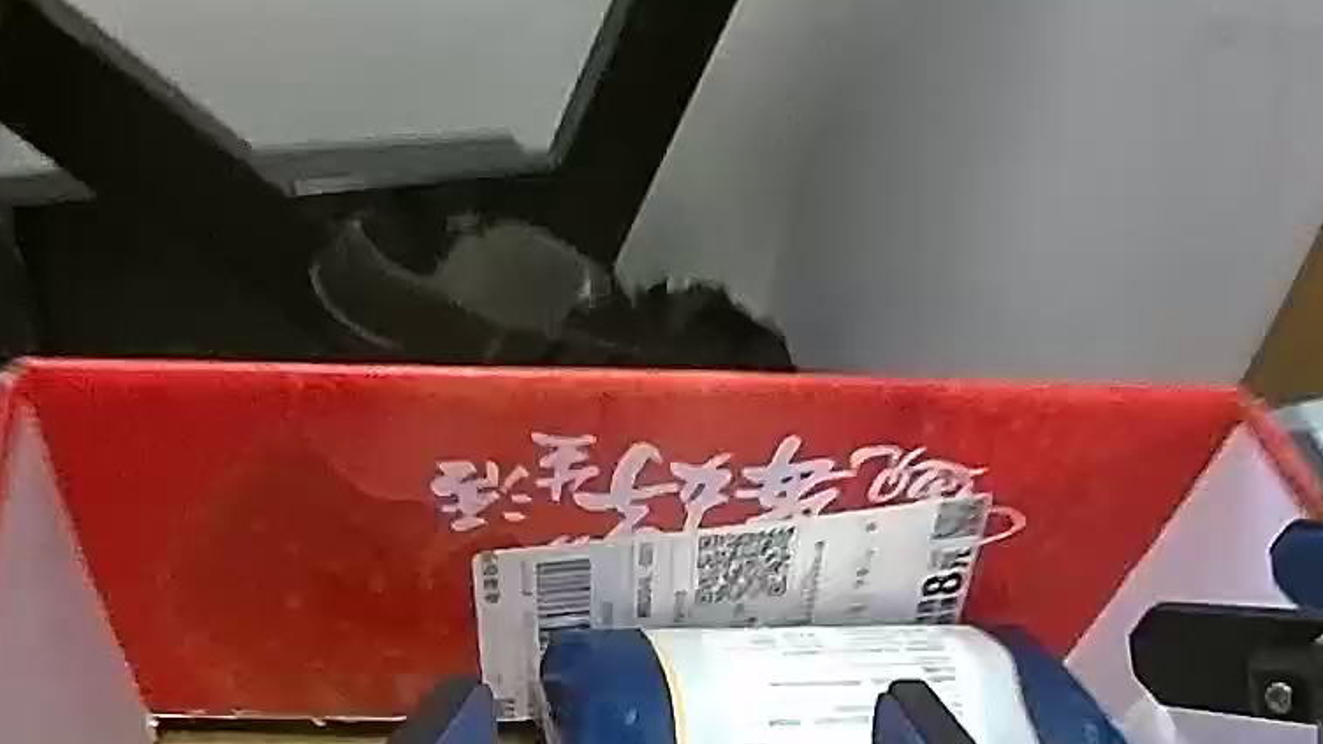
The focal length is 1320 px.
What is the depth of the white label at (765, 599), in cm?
34.6
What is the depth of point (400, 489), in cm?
28.6
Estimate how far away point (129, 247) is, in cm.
71.3
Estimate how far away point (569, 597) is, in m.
0.32
